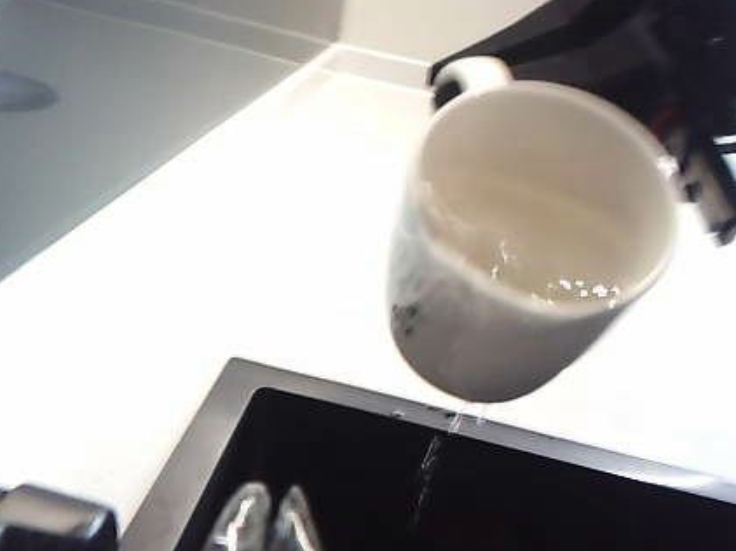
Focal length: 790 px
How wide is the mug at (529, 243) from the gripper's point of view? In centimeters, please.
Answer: 8.3 centimeters.
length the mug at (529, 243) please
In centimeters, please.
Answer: 11.7 centimeters.
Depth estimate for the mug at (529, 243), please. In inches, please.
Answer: 10.7 inches.
